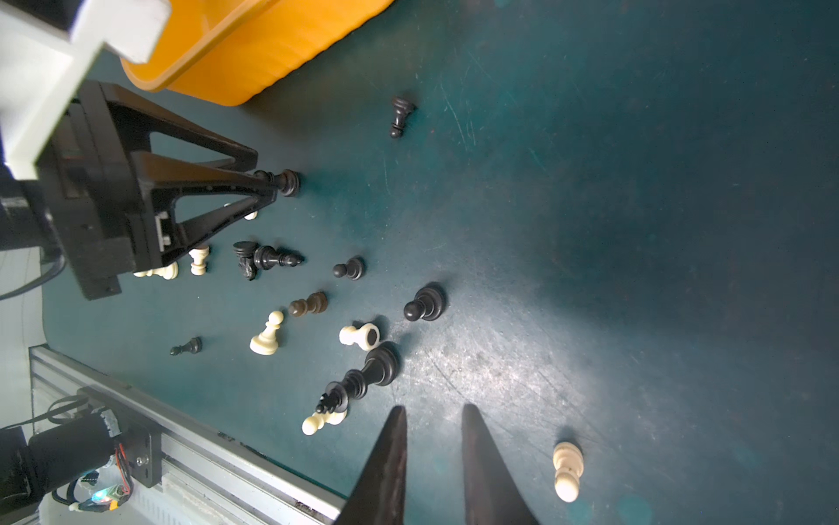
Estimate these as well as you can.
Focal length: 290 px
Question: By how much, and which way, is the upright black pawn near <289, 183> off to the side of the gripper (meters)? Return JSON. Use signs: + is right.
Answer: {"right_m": -0.113}

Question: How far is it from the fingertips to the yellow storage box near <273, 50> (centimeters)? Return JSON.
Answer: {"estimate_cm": 24.2}

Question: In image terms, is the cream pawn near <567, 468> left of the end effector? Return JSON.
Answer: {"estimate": false}

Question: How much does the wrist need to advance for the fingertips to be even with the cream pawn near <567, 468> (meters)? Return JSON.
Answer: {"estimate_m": 0.030}

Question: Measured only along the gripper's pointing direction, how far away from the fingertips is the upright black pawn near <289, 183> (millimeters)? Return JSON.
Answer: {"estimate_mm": 178}

